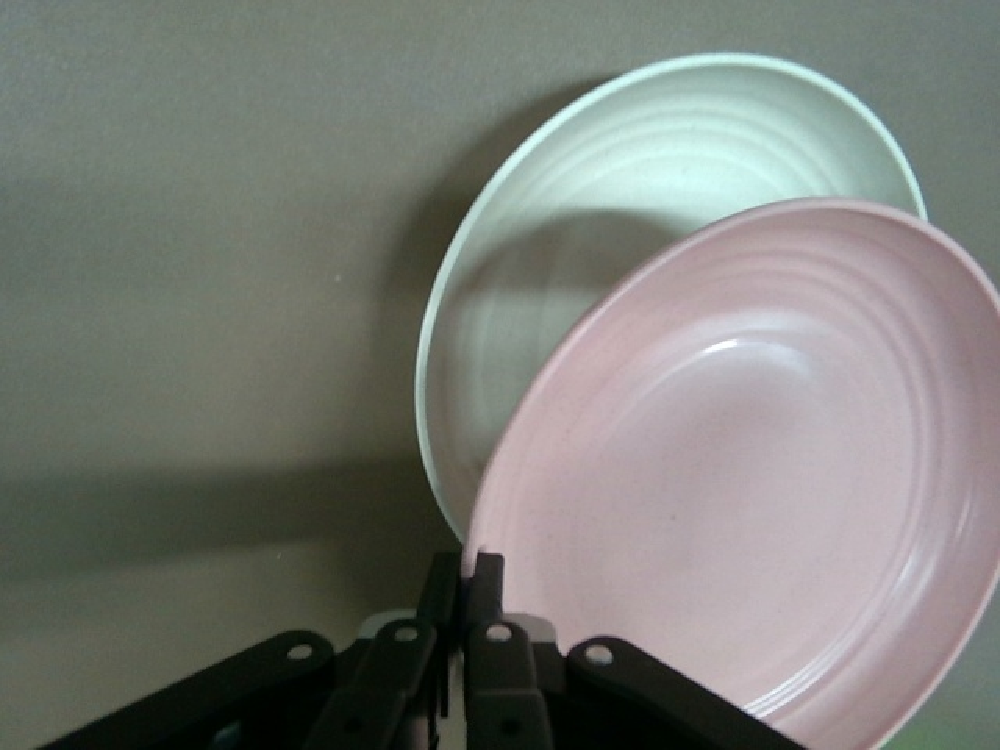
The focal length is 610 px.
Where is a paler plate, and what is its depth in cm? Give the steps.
Location: (657, 203)
Opposite edges: (414, 392), (847, 92)
Apparent size = sqrt((847 - 414)^2 + (392 - 92)^2) = 527 px
Actual size ≈ 16.1 cm
Distance from the camera = focal length * actual size / apparent size = 610 * 16.1 / 527 = 18.6 cm
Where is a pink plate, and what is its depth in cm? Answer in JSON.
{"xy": [750, 469], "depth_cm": 17.6}
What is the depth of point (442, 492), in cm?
18.6
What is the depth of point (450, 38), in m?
0.17
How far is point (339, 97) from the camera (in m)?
0.17
